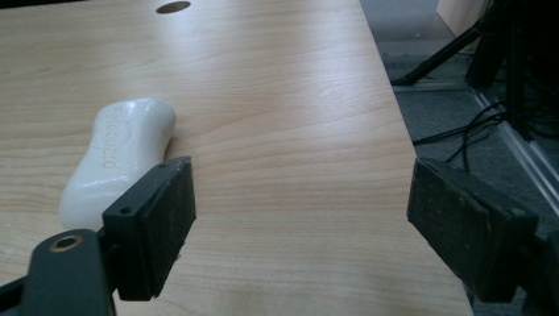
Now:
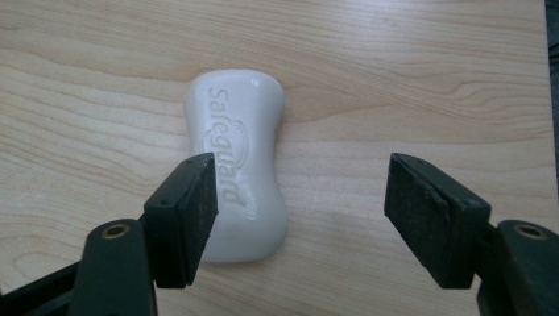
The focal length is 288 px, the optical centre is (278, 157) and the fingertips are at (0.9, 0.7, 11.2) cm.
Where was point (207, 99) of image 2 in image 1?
[105, 114]
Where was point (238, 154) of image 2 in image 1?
[122, 139]
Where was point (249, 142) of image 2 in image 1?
[133, 131]
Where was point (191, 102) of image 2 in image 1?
[94, 120]
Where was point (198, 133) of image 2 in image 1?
[94, 135]
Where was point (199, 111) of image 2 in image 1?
[98, 122]
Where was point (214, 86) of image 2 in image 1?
[113, 107]
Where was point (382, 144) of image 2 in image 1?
[263, 135]
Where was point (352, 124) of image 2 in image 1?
[237, 128]
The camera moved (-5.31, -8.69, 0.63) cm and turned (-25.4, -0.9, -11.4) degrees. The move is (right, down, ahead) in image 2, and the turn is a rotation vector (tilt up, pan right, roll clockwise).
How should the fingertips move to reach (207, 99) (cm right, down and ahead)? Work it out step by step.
Match in image 1: (105, 114)
Lens distortion: small
Without the rotation = (105, 114) rotated by (25.4, 0.9, 11.4) degrees = (102, -79)
Shift in y = -79 - 99 = -178 px
Pixels from centre = -79 - 157 = -236 px
Depth = (focal length · move down - pixels from centre · move ahead) / shift = (288 · (-8.69) - (-236) · 0.63) / (-178) = (-2502.72 - (-148.68)) / (-178) = -2354.04 / (-178) = 13.2 cm
Right of the camera = (x - centre x) · depth / focal length = (207 - 278) · 13.2 / 288 = -3.3 cm
Down from the camera = (y - centre y) · depth / focal length = (99 - 157) · 13.2 / 288 = -2.7 cm
Offset = (right, down, depth) - fingertips = (-3.3, -2.7, 13.2) - (0.9, 0.7, 11.2) = (-4.2, -3.4, 2.0) cm
If I closed now, would that point be between the fingertips? no
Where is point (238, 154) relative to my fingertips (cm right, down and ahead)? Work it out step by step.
Match in image 1: (122, 139)
Lens distortion: small
Without the rotation = (122, 139) rotated by (25.4, 0.9, 11.4) degrees = (124, -39)
Shift in y = -39 - 154 = -193 px
Pixels from centre = -39 - 157 = -196 px
Depth = (focal length · move down - pixels from centre · move ahead) / shift = (288 · (-8.69) - (-196) · 0.63) / (-193) = (-2502.72 - (-123.48)) / (-193) = -2379.24 / (-193) = 12.3 cm
Right of the camera = (x - centre x) · depth / focal length = (238 - 278) · 12.3 / 288 = -1.7 cm
Down from the camera = (y - centre y) · depth / focal length = (154 - 157) · 12.3 / 288 = -0.1 cm
Offset = (right, down, depth) - fingertips = (-1.7, -0.1, 12.3) - (0.9, 0.7, 11.2) = (-2.6, -0.8, 1.1) cm
If I closed now, would that point be between the fingertips? maybe
